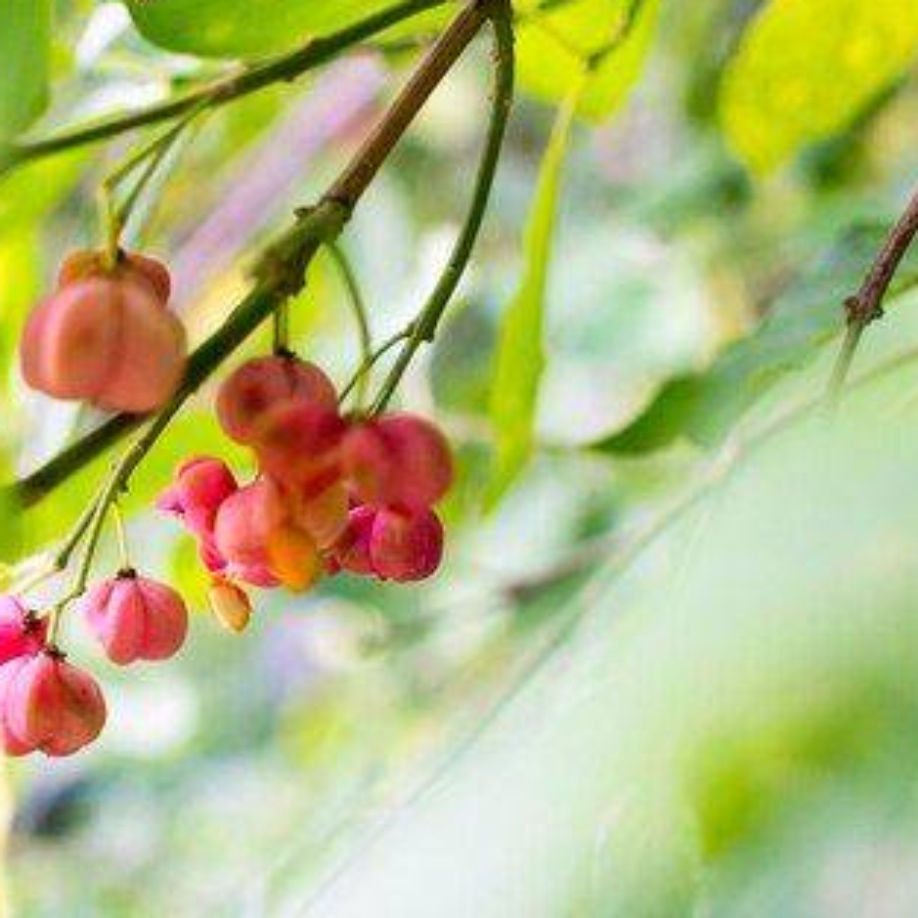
Give me the width of the pink seed capsule @ <104, 344>, please. 1.3 cm
Determine the physical width of the pink berry cluster @ <309, 488>. 2.6 cm
Where along the depth axis is the branch @ <241, 77>, counting from the camera? 26.9 cm
Depth to the pink seed capsule @ <104, 344>, please. 24.1 cm
Next, the distance between the pink berry cluster @ <309, 488> and the branch @ <241, 77>. 3.7 cm
